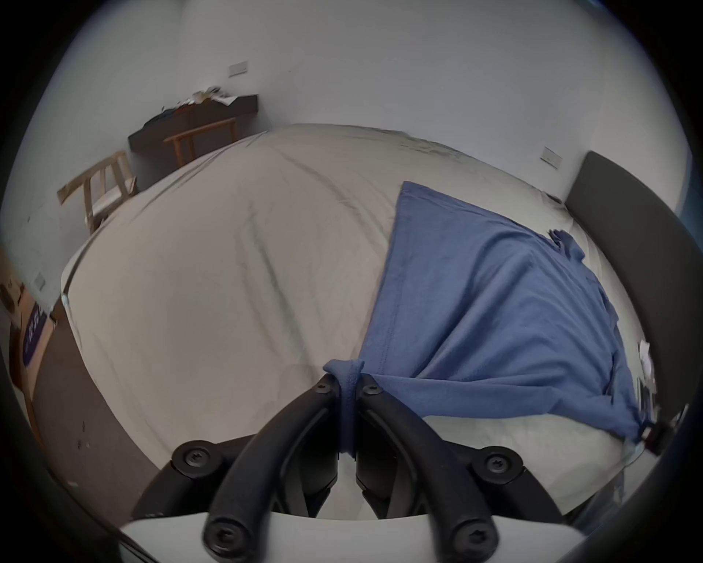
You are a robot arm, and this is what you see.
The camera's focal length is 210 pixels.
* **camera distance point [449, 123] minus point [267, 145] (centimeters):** 25.9
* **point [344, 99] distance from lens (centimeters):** 95.8
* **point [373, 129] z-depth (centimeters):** 101.6
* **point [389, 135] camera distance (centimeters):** 95.0
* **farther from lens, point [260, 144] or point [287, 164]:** point [260, 144]
